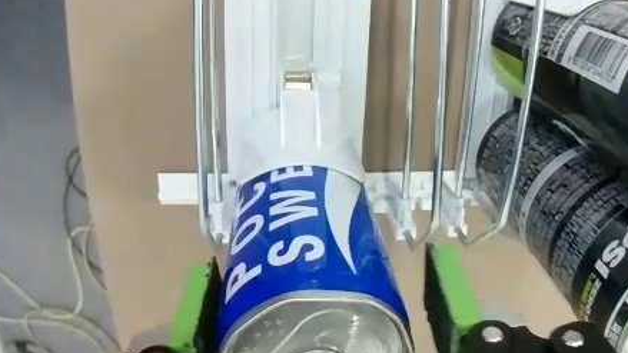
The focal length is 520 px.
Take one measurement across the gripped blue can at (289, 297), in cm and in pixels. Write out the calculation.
Actual span ≈ 4.3 cm
Edges: (223, 297), (399, 297)
Span in the image = 399 − 223 = 176 px
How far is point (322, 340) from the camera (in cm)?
11.2
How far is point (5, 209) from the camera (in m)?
1.230
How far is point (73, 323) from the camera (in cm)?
136.2
